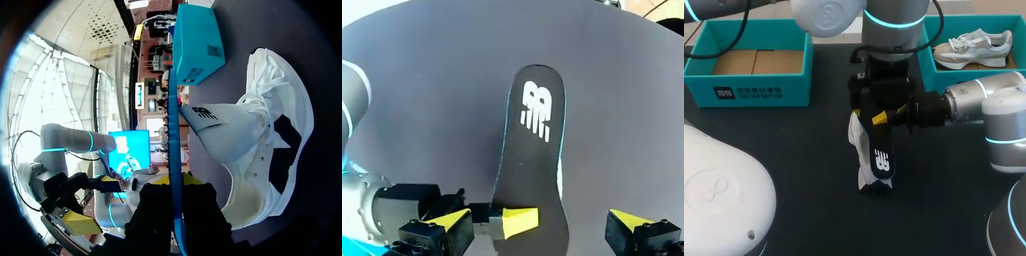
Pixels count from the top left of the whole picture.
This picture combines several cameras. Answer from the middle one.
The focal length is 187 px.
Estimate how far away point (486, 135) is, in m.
0.360
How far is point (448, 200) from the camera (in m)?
0.186
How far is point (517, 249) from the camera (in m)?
0.187
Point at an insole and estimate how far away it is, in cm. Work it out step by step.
Position in the image: (529, 181)
Opposite edges: (497, 174), (557, 172)
Size in pixels = √((557 - 497)² + (174 - 172)²) = 60 px
Physical size ≈ 6.0 cm
Distance from the camera = focal length · physical size / size in pixels = 187 · 6.0 / 60 = 18.7 cm
